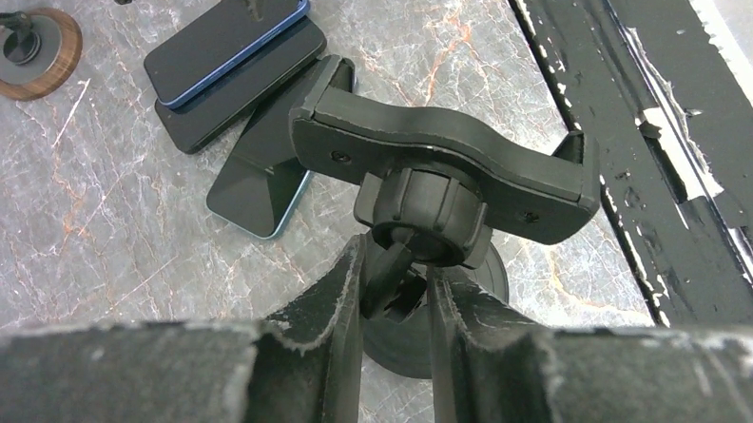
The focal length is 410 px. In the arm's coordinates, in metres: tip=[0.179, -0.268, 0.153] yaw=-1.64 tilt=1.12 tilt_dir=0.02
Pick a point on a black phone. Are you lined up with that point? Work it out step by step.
Black phone: pixel (261, 181)
Where the gripper would land if lowered vertically: (404, 247)
Gap right in the image ≈ -0.138 m
Gap up in the image ≈ 0.068 m
Image right, in the arm's axes = (cos(yaw), sin(yaw)) = (cos(-1.64), sin(-1.64)) = (-0.069, -0.998)
Image up, in the arm's axes = (-sin(yaw), cos(yaw)) = (0.998, -0.069)
Move = gap right * image right + gap up * image up = -0.138 * (-0.069, -0.998) + 0.068 * (0.998, -0.069) = (0.077, 0.133) m
Goal = tip + move = (0.179, -0.268) + (0.077, 0.133) = (0.256, -0.135) m
Distance to move = sqrt(0.077^2 + 0.133^2) = 0.154 m
Lined up (within 0.02 m)? 0.154 >= 0.02, so no
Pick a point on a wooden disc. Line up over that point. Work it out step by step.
Wooden disc: pixel (28, 90)
Where the gripper would land if lowered vertically: (404, 247)
Gap right in the image ≈ -0.370 m
Gap up in the image ≈ 0.164 m
Image right, in the arm's axes = (cos(yaw), sin(yaw)) = (cos(-1.64), sin(-1.64)) = (-0.069, -0.998)
Image up, in the arm's axes = (-sin(yaw), cos(yaw)) = (0.998, -0.069)
Move = gap right * image right + gap up * image up = -0.370 * (-0.069, -0.998) + 0.164 * (0.998, -0.069) = (0.189, 0.358) m
Goal = tip + move = (0.179, -0.268) + (0.189, 0.358) = (0.368, 0.090) m
Distance to move = sqrt(0.189^2 + 0.358^2) = 0.405 m
Already lined up (within 0.02 m)? 0.405 >= 0.02, so no
